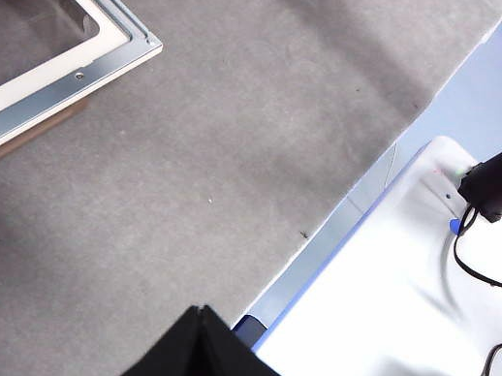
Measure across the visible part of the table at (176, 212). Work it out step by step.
Real span ~ 22.9 cm
Opposite edges: (83, 109), (254, 297)
Span in pixels = sqrt((254 - 83)**2 + (297 - 109)**2) = 254 px
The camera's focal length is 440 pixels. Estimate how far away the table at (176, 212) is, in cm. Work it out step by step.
Depth = focal length * real span / span in pixels = 440 * 22.9 / 254 = 39.7 cm
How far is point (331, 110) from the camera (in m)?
0.487
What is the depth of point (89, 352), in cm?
33.4
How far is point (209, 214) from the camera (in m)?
0.402
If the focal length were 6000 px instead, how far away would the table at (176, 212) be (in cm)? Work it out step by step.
Depth = focal length * real span / span in pixels = 6000 * 22.9 / 254 = 540.9 cm
